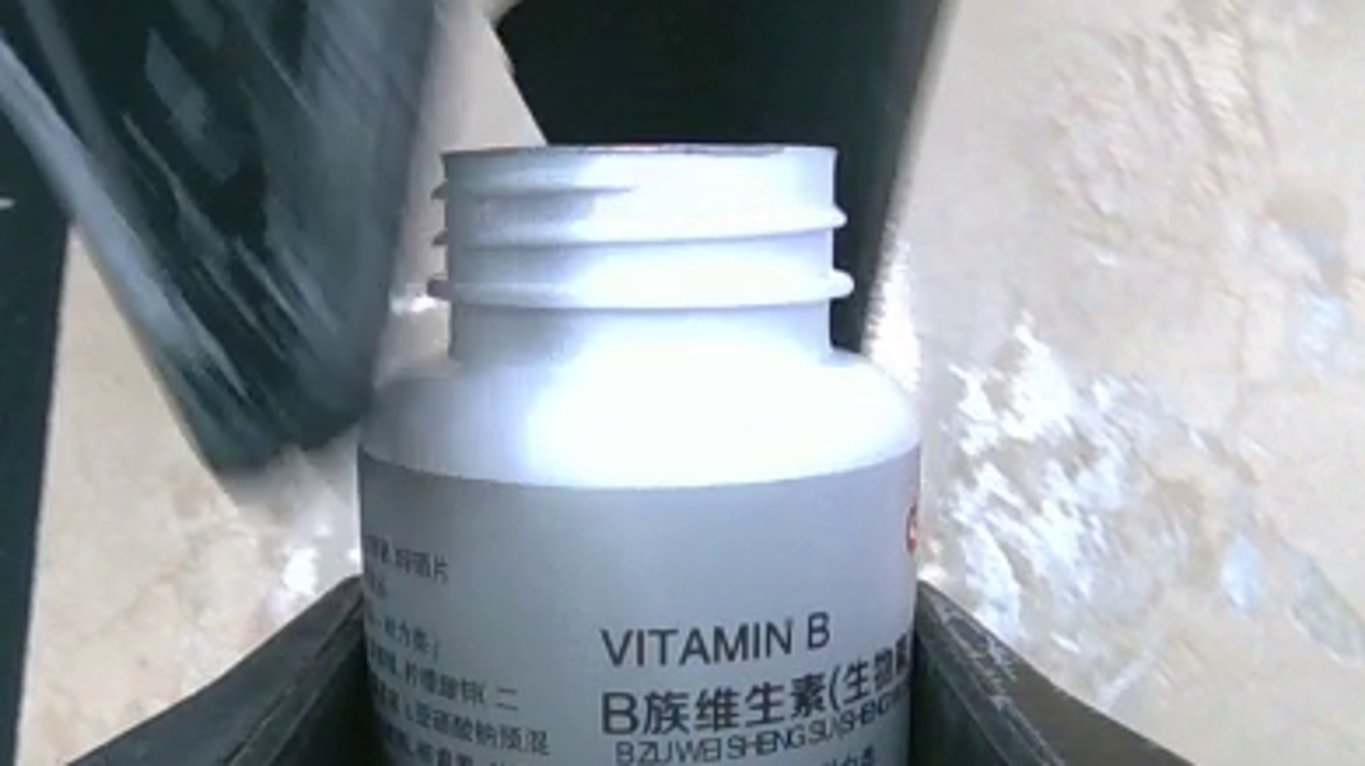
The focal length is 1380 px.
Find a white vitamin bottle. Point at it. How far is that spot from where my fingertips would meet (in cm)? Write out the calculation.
Where the fingertips would meet: at (644, 610), depth ≈ 14.9 cm
White vitamin bottle: at (642, 501), depth ≈ 10.1 cm
Ahead = object depth − fingertip depth = 10.1 − 14.9 = -4.8 cm
Right of the fingertips ≈ 0.0 cm
Down from the fingertips ≈ -1.4 cm
Distance = √(ahead² + right² + down²) = √((-4.8)² + 0.0² + (-1.4)²) = 5.0 cm
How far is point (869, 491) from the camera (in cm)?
10.9
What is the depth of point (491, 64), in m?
0.408
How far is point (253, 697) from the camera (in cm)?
10.5
